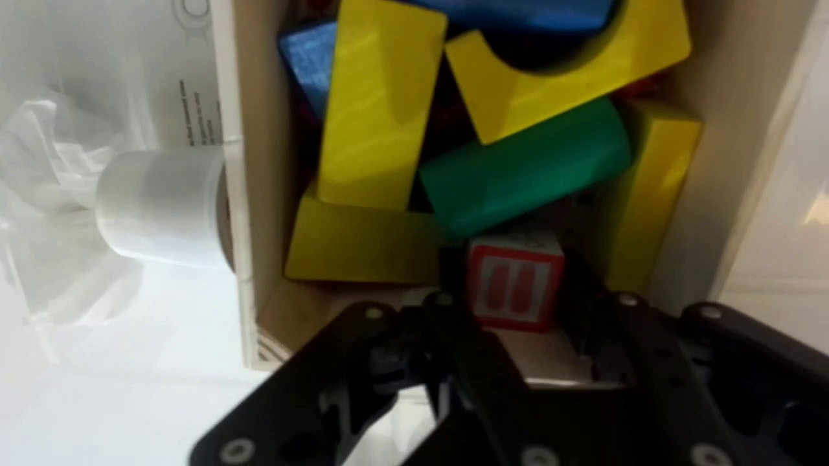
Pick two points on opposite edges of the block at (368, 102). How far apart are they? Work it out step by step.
Real size: about 2.9 cm
Edge pixels: (329, 97), (429, 110)
Size in the image = sqrt((429 - 329)^2 + (110 - 97)^2) = 101 px
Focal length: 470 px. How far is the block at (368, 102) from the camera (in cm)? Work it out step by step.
Distance = focal length * real size / size in the image = 470 * 2.9 / 101 = 13.5 cm
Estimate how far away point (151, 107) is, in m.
0.182
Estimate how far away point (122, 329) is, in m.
0.223
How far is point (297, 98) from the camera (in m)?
0.154
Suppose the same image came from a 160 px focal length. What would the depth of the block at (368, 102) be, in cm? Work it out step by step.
Distance = focal length * real size / size in the image = 160 * 2.9 / 101 = 4.6 cm
